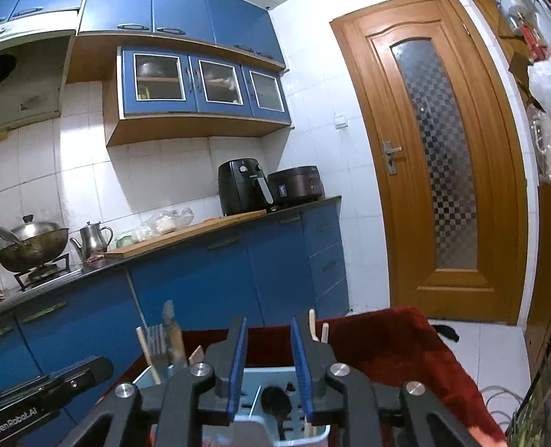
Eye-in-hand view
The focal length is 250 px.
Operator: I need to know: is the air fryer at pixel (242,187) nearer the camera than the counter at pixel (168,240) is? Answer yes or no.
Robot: No
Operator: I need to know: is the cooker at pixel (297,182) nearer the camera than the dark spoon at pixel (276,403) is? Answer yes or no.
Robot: No
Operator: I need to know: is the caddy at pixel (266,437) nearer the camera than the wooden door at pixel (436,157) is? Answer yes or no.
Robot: Yes
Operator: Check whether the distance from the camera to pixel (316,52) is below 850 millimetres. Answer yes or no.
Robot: No
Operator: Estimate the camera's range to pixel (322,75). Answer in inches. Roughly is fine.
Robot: Along the camera's viewing axis, pixel (322,75) is 55 inches out.
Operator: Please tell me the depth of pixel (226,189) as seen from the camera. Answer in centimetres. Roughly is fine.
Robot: The distance from the camera to pixel (226,189) is 128 centimetres.
